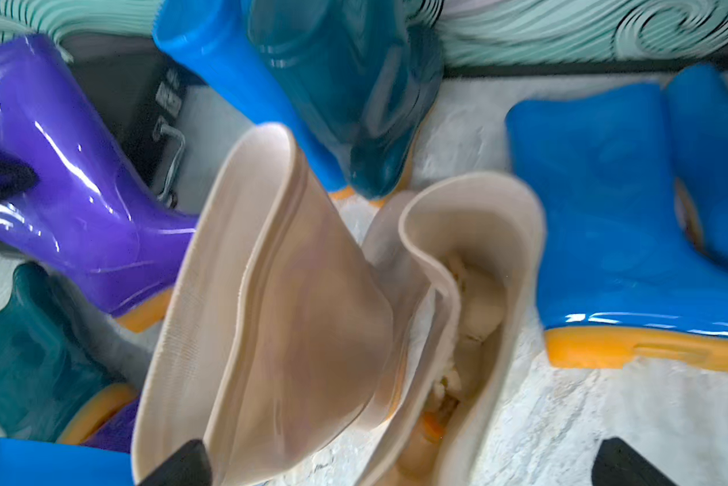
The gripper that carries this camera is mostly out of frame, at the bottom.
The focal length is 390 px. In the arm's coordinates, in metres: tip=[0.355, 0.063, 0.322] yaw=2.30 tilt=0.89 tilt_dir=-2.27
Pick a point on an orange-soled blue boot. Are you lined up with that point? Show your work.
Orange-soled blue boot: pixel (608, 223)
Going straight down, the gripper lands at: (447, 437)
Offset right in the image ~ 0.162 m
Offset up in the image ~ 0.174 m
Image right, in the arm's axes = (cos(yaw), sin(yaw)) = (cos(2.30), sin(2.30)) = (-0.666, 0.746)
Image up, in the arm's axes = (-sin(yaw), cos(yaw)) = (-0.746, -0.666)
Move = offset right * image right + offset up * image up = 0.162 * (-0.666, 0.746) + 0.174 * (-0.746, -0.666) = (-0.238, 0.005) m
Target = tip + move = (0.355, 0.063) + (-0.238, 0.005) = (0.117, 0.068) m
Distance to move = sqrt((-0.238)**2 + 0.005**2) = 0.238 m
Lined up (within 0.02 m)? 0.238 >= 0.02, so no
